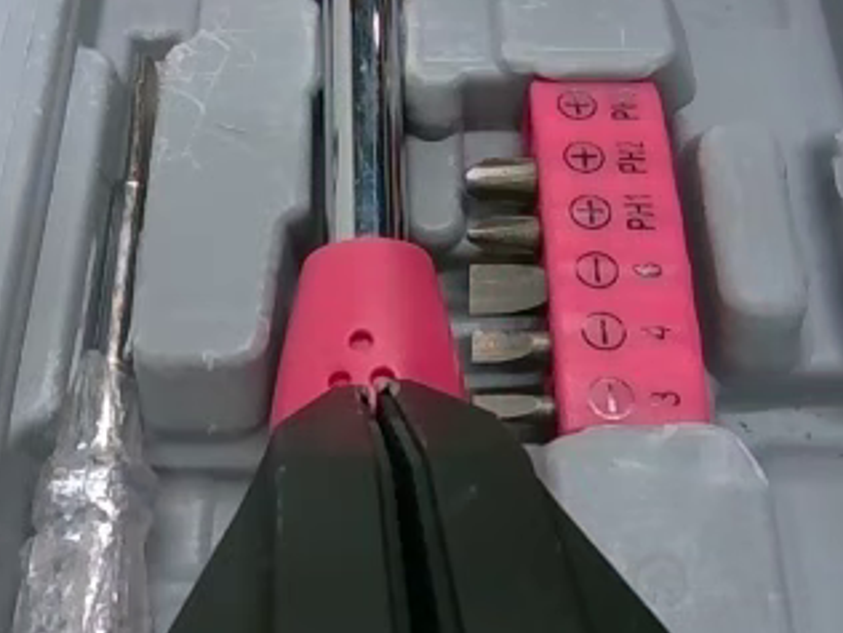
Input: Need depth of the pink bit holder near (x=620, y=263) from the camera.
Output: 11.7 cm
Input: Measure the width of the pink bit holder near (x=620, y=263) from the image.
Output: 1.6 cm
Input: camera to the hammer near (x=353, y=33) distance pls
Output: 13.2 cm
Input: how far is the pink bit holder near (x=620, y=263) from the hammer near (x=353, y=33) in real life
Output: 4.4 cm
